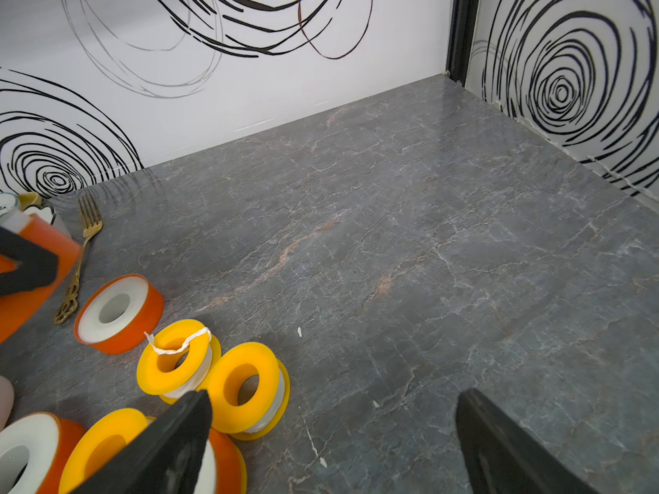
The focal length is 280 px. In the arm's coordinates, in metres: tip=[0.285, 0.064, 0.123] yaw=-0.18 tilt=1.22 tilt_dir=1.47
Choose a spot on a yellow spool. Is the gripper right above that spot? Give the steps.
Yellow spool: at (243, 420)
Going straight down, the gripper lands at: (374, 459)
Gap right in the image ≈ -0.081 m
Gap up in the image ≈ 0.018 m
Image right, in the arm's axes = (cos(yaw), sin(yaw)) = (cos(-0.18), sin(-0.18)) = (0.984, -0.179)
Image up, in the arm's axes = (-sin(yaw), cos(yaw)) = (0.179, 0.984)
Move = gap right * image right + gap up * image up = -0.081 * (0.984, -0.179) + 0.018 * (0.179, 0.984) = (-0.076, 0.032) m
Target = tip + move = (0.285, 0.064) + (-0.076, 0.032) = (0.209, 0.096) m
Distance to move = sqrt((-0.076)^2 + 0.032^2) = 0.082 m
Lined up (within 0.02 m)? 0.082 >= 0.02, so no
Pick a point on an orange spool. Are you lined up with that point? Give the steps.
Orange spool: at (122, 311)
Going straight down, the gripper lands at: (374, 459)
Gap right in the image ≈ -0.245 m
Gap up in the image ≈ 0.119 m
Image right, in the arm's axes = (cos(yaw), sin(yaw)) = (cos(-0.18), sin(-0.18)) = (0.984, -0.179)
Image up, in the arm's axes = (-sin(yaw), cos(yaw)) = (0.179, 0.984)
Move = gap right * image right + gap up * image up = -0.245 * (0.984, -0.179) + 0.119 * (0.179, 0.984) = (-0.220, 0.161) m
Target = tip + move = (0.285, 0.064) + (-0.220, 0.161) = (0.065, 0.225) m
Distance to move = sqrt((-0.220)^2 + 0.161^2) = 0.273 m
Lined up (within 0.02 m)? 0.273 >= 0.02, so no
